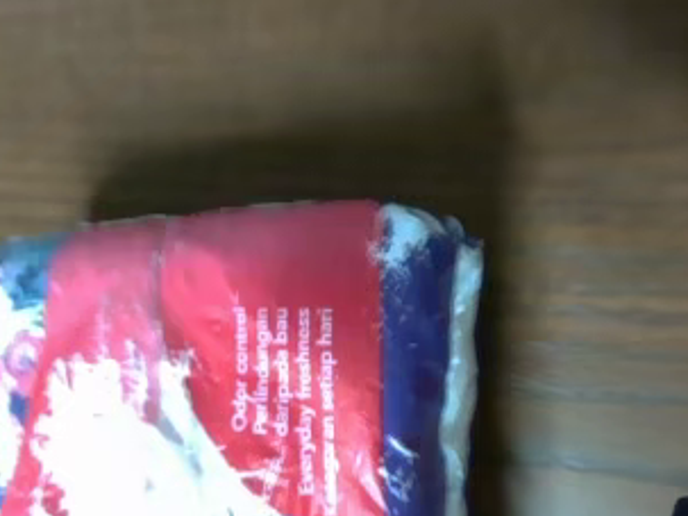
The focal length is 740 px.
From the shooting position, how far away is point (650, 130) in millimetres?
164

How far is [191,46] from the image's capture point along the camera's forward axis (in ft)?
0.657

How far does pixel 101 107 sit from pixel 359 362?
0.406 feet

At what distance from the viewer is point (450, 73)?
0.177 meters

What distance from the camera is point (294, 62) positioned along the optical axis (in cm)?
19.1

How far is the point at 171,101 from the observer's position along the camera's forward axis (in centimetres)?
20.3

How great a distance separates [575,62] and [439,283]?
6.5 centimetres

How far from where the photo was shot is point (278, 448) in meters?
0.136

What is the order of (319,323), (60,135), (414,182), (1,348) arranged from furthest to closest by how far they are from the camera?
(60,135)
(414,182)
(1,348)
(319,323)

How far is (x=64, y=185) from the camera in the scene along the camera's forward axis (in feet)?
0.712

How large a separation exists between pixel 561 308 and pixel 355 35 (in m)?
0.082

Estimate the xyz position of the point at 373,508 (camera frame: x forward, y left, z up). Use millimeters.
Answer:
(133, -5, -46)

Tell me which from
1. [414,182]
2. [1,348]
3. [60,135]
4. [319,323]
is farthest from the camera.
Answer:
[60,135]

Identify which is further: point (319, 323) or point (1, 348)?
point (1, 348)

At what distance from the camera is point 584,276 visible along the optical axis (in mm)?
169

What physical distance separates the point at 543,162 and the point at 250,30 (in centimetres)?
8.2

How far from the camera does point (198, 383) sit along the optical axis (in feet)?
0.458

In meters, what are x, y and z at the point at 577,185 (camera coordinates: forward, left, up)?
(0.169, -0.051, 0.016)

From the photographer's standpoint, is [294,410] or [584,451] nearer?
[294,410]

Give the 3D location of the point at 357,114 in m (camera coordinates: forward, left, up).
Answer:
(0.185, -0.003, 0.035)

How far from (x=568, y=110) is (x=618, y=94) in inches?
0.41

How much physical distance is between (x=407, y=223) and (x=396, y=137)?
2.05 inches

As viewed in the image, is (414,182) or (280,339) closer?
(280,339)
